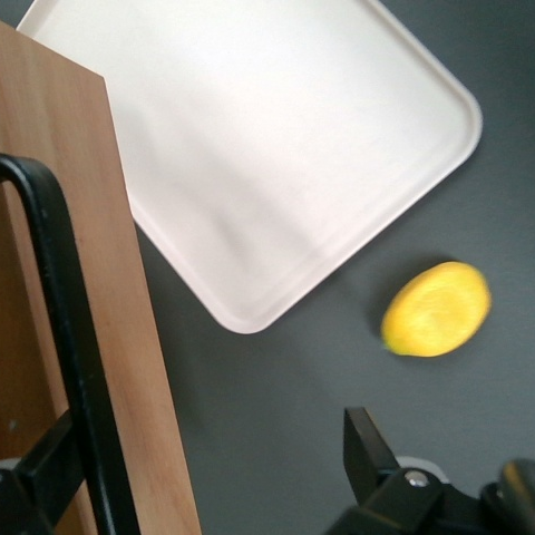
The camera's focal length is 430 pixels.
the lemon width, estimated	6.0 centimetres
measured distance the thin black handle at [36, 183] to the lemon at [434, 314]	28.6 centimetres
the lemon measured length	8.5 centimetres
the thin black handle at [36, 183] camera range	12.0 centimetres
